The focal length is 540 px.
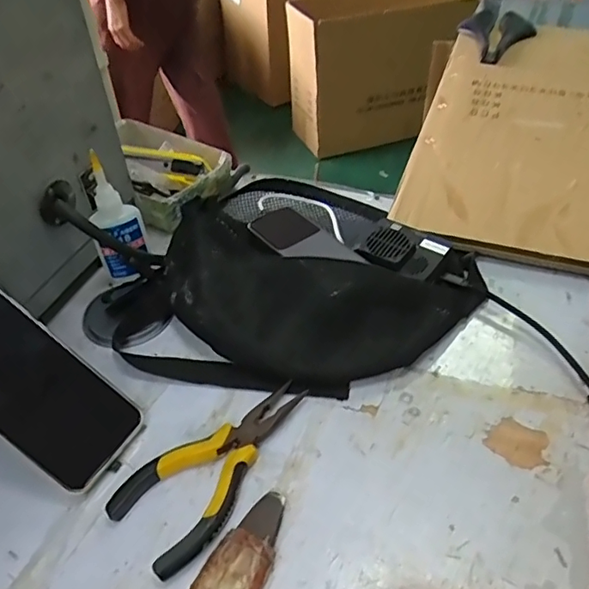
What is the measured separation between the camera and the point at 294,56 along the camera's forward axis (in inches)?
88.90

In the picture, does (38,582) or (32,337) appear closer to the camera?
(38,582)

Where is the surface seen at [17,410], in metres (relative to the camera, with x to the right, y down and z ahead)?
(-0.192, 0.081, 0.372)

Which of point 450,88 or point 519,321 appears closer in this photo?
point 519,321

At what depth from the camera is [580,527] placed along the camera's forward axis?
13.54 inches

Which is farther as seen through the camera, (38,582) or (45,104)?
(45,104)

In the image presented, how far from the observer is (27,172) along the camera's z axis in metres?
0.43

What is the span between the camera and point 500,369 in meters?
0.43

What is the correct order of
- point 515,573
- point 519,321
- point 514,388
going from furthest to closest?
point 519,321
point 514,388
point 515,573

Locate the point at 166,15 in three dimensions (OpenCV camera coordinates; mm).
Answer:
(-395, -860, 1649)

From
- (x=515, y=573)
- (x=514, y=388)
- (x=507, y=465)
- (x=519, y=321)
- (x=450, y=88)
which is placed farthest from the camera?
(x=450, y=88)

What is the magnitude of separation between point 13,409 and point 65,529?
88 mm

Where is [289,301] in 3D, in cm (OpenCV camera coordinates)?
(-0.4, 0.6, 43.7)

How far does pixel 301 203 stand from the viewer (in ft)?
1.94

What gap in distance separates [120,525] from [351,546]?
153mm

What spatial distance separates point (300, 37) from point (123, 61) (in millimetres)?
845

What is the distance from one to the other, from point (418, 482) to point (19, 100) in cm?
41.0

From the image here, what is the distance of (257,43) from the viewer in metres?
2.57

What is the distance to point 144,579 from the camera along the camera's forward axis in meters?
0.33

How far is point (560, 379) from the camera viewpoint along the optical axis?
0.42 meters

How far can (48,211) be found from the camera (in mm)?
460

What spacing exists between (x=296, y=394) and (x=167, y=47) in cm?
159.5

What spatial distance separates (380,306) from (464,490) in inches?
5.95
